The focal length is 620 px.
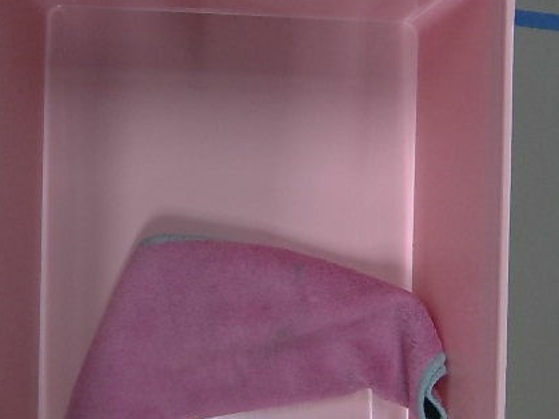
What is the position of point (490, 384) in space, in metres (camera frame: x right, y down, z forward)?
(0.099, 0.082, 0.293)

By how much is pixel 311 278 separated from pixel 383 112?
110mm

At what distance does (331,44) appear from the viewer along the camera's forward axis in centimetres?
37.1

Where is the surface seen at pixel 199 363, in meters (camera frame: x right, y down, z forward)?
(-0.046, 0.088, 0.357)

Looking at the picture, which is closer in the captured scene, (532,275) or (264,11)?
(264,11)

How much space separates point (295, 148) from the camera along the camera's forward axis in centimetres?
37.2

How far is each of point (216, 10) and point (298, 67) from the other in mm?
59

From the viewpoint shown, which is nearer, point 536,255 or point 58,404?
point 58,404

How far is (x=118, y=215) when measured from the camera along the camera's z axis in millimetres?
364

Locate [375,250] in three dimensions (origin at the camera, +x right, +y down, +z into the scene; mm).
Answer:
(59, 25, 381)

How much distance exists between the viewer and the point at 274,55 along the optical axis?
0.367 meters

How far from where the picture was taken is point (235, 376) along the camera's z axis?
361 millimetres

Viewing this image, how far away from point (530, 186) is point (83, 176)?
0.275 meters

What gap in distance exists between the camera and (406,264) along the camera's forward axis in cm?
38.4

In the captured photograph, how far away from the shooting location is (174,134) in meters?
0.364

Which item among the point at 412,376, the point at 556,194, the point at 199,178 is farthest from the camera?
the point at 556,194

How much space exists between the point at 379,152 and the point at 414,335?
110mm

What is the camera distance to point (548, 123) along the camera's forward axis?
0.390 meters

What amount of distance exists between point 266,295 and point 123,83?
14.9 cm

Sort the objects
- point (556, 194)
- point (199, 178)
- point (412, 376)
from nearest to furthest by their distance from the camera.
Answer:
point (412, 376)
point (199, 178)
point (556, 194)

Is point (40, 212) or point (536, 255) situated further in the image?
point (536, 255)

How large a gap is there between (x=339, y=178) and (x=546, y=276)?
0.148m

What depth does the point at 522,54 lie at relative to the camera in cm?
38.6
